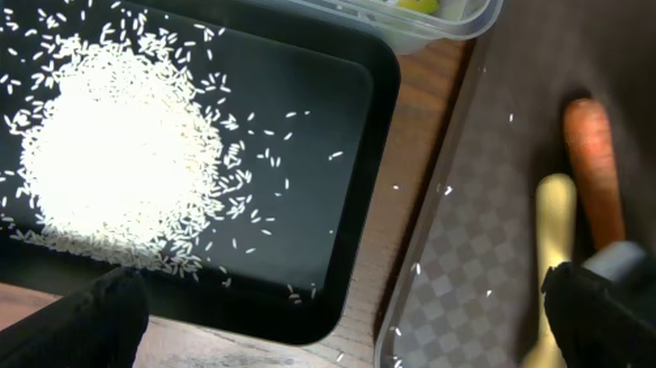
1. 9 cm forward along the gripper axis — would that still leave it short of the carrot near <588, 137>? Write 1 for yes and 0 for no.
1
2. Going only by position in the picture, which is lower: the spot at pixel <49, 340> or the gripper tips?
The spot at pixel <49, 340>.
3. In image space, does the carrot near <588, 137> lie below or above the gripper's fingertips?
Above.
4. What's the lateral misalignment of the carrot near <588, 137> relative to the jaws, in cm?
16.7 cm right.
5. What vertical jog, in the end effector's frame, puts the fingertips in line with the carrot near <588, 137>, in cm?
5.4 cm down.
